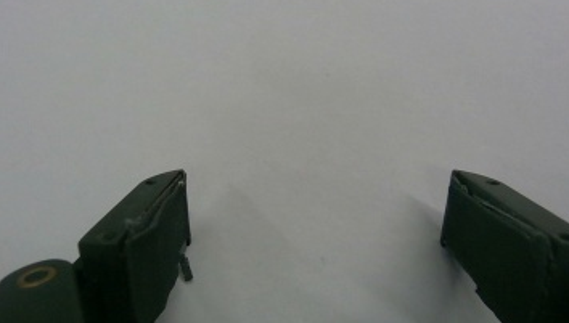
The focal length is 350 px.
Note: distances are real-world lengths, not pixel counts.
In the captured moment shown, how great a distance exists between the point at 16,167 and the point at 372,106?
0.410 ft

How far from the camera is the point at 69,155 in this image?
12.0 centimetres

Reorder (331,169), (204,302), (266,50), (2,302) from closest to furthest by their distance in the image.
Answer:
(2,302)
(204,302)
(331,169)
(266,50)

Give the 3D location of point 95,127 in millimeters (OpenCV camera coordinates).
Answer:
(-68, -12, 126)

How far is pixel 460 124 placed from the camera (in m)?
0.126

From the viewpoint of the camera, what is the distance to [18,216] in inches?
4.28

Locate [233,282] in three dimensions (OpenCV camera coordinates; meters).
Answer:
(-0.014, 0.034, 0.097)

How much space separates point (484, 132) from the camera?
125mm

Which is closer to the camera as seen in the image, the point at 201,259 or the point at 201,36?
the point at 201,259

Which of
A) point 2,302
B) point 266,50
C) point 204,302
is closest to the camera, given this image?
point 2,302

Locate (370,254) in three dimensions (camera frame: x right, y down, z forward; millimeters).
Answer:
(25, 27, 101)

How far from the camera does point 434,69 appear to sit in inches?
5.55

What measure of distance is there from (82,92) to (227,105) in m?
0.057

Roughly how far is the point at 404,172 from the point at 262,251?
0.174ft

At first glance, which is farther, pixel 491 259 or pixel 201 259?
pixel 201 259

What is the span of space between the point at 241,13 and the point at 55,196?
10.5 centimetres

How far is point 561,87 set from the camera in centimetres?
13.8

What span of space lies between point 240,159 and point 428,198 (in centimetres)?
6.2

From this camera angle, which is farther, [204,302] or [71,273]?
[204,302]

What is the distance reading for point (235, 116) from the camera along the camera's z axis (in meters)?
0.127

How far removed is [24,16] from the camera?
0.520ft

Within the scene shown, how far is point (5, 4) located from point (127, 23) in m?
0.062

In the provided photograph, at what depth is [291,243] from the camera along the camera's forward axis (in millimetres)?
103
